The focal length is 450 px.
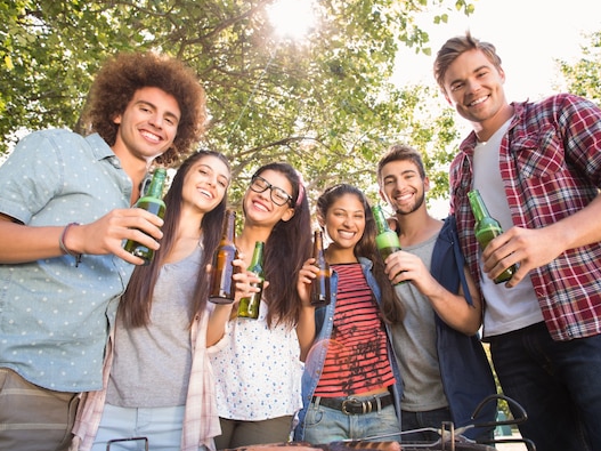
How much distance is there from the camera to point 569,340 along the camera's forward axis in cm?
197

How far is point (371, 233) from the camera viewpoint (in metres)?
3.53

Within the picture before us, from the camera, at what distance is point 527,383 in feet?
7.37

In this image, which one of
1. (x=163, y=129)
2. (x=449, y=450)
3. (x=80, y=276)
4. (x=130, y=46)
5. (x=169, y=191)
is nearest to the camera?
(x=449, y=450)

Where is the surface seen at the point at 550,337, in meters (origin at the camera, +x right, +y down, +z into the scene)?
(1.19, 0.53, 2.09)

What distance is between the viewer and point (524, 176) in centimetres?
225

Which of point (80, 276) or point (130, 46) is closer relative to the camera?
point (80, 276)

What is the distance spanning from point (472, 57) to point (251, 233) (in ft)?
6.02

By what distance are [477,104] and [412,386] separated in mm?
1777

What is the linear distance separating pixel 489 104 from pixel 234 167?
7665 mm

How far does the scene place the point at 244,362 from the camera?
2.71 m

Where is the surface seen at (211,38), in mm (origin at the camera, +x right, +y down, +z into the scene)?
(-1343, -2828, 6815)

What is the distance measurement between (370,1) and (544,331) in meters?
6.23

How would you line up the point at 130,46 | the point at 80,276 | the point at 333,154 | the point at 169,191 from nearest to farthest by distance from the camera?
1. the point at 80,276
2. the point at 169,191
3. the point at 130,46
4. the point at 333,154

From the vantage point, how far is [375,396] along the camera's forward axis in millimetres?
2701

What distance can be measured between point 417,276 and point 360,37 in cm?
637

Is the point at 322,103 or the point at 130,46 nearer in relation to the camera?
the point at 130,46

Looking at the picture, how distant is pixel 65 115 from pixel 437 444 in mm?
8316

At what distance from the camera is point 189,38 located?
6.61m

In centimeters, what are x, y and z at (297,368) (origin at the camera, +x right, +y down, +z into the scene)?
(-2, 92, 288)

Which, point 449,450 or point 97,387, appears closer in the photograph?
point 449,450

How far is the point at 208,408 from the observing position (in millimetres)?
2343

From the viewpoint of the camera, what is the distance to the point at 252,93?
25.9 feet
